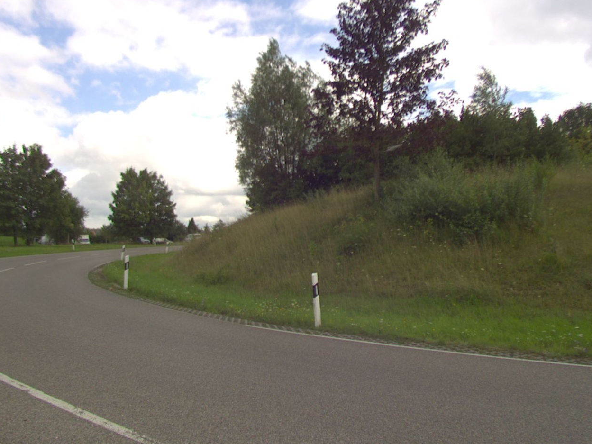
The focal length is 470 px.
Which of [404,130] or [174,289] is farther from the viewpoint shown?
[404,130]

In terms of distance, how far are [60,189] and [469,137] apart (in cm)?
4307

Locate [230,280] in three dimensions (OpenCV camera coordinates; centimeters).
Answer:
(-232, 201, 1648)

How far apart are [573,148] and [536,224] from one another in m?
19.8

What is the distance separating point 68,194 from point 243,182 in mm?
33483

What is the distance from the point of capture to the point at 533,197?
14.2 metres

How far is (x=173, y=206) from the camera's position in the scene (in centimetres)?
7214

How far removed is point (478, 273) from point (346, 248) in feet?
14.2

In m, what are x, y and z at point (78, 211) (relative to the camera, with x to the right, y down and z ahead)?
(-29.77, -1.42, 63.36)

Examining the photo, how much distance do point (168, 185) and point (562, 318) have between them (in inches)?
2628

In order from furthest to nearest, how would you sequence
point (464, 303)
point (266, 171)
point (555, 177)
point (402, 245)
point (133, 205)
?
1. point (133, 205)
2. point (266, 171)
3. point (555, 177)
4. point (402, 245)
5. point (464, 303)

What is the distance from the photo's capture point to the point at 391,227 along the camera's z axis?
51.4ft

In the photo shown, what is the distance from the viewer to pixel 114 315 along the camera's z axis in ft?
32.6

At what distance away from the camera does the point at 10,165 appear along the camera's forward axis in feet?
160

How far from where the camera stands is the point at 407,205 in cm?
1548

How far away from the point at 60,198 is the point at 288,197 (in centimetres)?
3585

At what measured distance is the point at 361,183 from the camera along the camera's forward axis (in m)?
26.8

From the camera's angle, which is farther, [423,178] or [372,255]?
[423,178]

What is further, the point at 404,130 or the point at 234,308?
the point at 404,130

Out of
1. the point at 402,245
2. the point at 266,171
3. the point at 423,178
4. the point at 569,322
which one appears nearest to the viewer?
the point at 569,322

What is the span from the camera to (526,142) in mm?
25708

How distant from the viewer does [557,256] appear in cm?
1223

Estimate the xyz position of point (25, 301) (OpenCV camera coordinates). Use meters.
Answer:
(-6.91, 1.97, 11.70)
